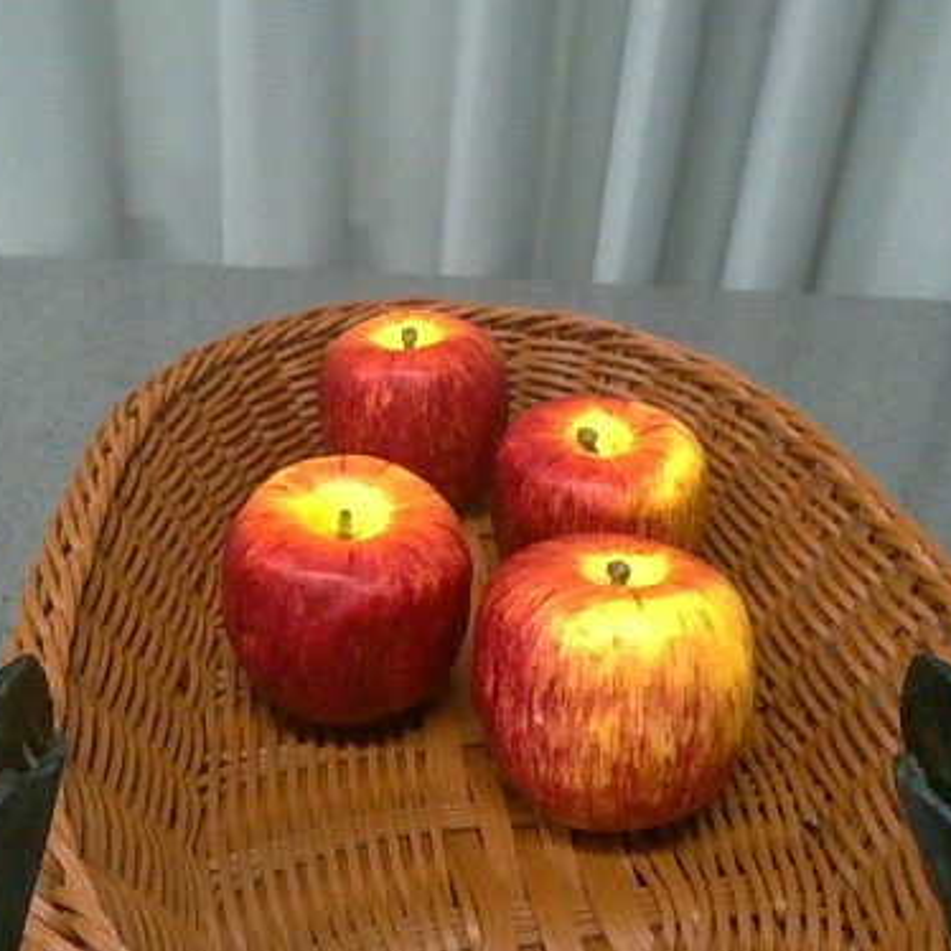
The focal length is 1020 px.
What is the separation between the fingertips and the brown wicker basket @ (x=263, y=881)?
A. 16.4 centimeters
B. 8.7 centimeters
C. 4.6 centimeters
A.
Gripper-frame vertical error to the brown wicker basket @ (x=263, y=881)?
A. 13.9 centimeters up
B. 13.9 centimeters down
B.
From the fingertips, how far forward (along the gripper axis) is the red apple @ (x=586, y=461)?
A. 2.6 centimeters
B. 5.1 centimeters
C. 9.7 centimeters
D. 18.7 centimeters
D.
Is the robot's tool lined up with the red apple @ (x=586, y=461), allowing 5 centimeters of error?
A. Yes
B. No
B.
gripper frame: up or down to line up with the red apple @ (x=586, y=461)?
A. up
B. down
B.
